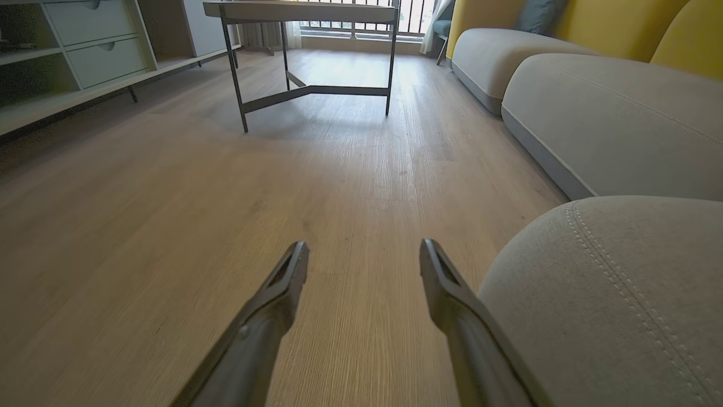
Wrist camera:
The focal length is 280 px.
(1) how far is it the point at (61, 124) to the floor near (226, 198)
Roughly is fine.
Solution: Close to 117 cm.
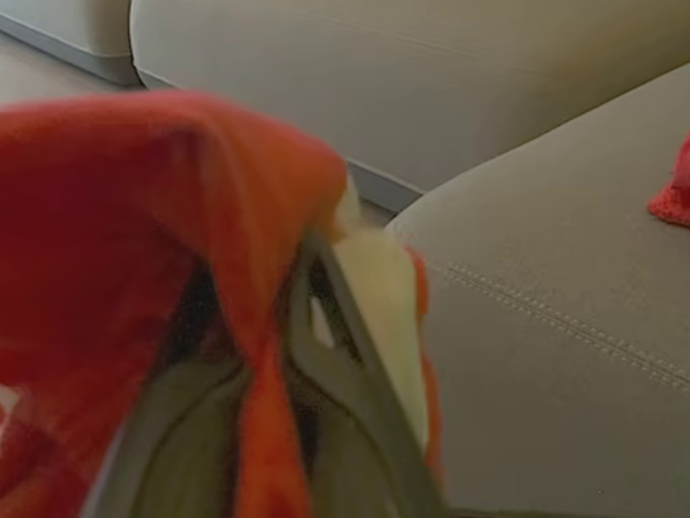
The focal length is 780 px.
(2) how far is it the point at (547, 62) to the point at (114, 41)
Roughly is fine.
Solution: Close to 119 cm.
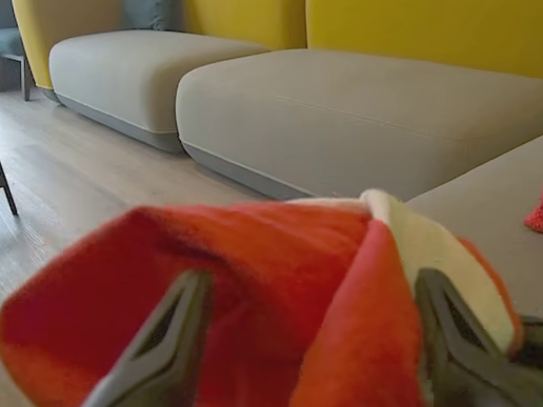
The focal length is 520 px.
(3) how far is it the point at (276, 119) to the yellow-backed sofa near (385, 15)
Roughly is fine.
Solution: Close to 60 cm.
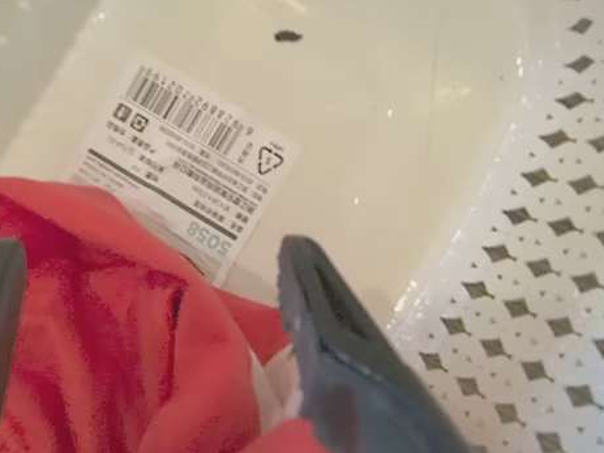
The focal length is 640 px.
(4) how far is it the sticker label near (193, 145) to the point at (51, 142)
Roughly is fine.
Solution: Close to 5 cm.
